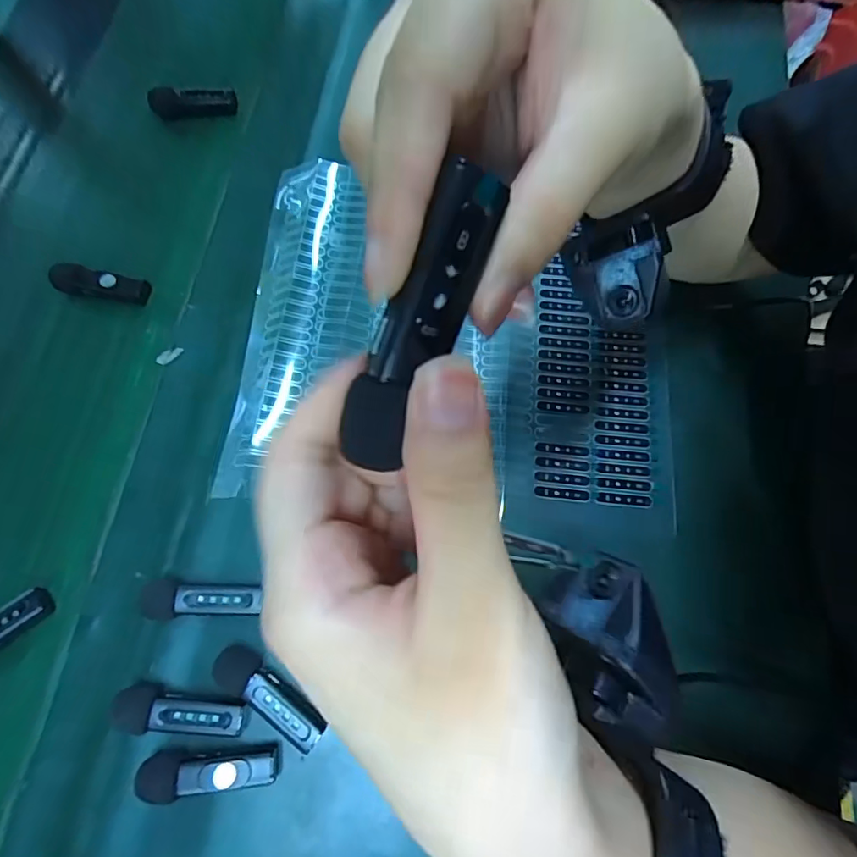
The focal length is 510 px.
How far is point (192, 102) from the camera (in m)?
0.381
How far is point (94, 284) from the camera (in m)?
0.332
